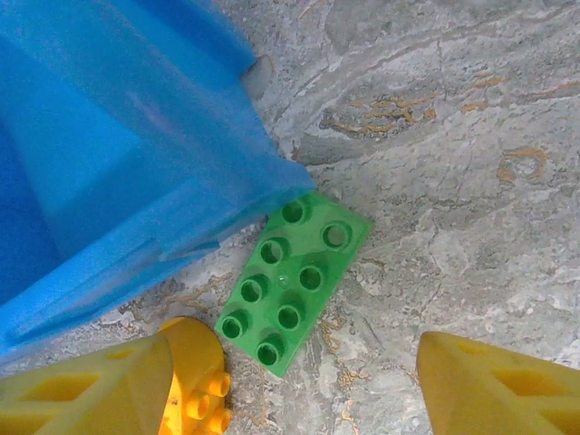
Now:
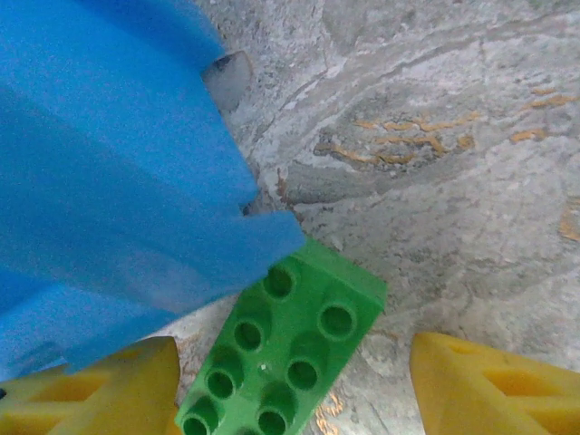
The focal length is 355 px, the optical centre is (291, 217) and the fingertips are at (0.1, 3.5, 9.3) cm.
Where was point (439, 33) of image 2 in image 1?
[408, 36]
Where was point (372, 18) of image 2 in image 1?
[360, 28]
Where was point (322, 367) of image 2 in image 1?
[324, 273]
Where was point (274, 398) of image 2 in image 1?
[289, 301]
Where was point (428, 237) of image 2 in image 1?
[404, 186]
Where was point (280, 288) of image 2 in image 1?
[294, 218]
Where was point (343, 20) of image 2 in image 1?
[339, 30]
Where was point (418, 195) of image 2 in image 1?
[396, 154]
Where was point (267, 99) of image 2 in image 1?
[285, 89]
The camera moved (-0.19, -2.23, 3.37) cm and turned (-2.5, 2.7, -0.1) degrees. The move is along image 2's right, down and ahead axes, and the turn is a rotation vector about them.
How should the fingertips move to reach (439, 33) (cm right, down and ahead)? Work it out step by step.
Same point in image 1: (408, 36)
Lens distortion: small
Corrected for the turn = (408, 36) rotated by (2.5, -2.7, 0.1) degrees = (393, 19)
Parallax in x = 393 - 439 = -46 px
Pixels from centre = 393 - 291 = 102 px
Depth = (focal length · move right - pixels from centre · move ahead) / parallax = (355 · (-0.19) - 102 · 3.37) / (-46) = (-67.45 - 343.74) / (-46) = -411.19 / (-46) = 8.9 cm
Right of the camera = (x - centre x) · depth / focal length = (439 - 291) · 8.9 / 355 = 3.7 cm
Down from the camera = (y - centre y) · depth / focal length = (33 - 217) · 8.9 / 355 = -4.6 cm
Offset = (right, down, depth) - fingertips = (3.7, -4.6, 8.9) - (0.1, 3.5, 9.3) = (3.6, -8.1, -0.4) cm
Between the fingers? no
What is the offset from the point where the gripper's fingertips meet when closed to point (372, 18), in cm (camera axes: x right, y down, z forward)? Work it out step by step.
Same point in image 1: (360, 28)
Lens distortion: small
Corrected for the turn = (360, 28) rotated by (2.5, -2.7, 0.1) degrees = (345, 9)
Parallax in x = 345 - 372 = -27 px
Pixels from centre = 345 - 291 = 54 px
Depth = (focal length · move right - pixels from centre · move ahead) / parallax = (355 · (-0.19) - 54 · 3.37) / (-27) = (-67.45 - 181.98) / (-27) = -249.43 / (-27) = 9.2 cm
Right of the camera = (x - centre x) · depth / focal length = (372 - 291) · 9.2 / 355 = 2.1 cm
Down from the camera = (y - centre y) · depth / focal length = (18 - 217) · 9.2 / 355 = -5.2 cm
Offset = (right, down, depth) - fingertips = (2.1, -5.2, 9.2) - (0.1, 3.5, 9.3) = (2.0, -8.7, -0.1) cm
Between the fingers? no
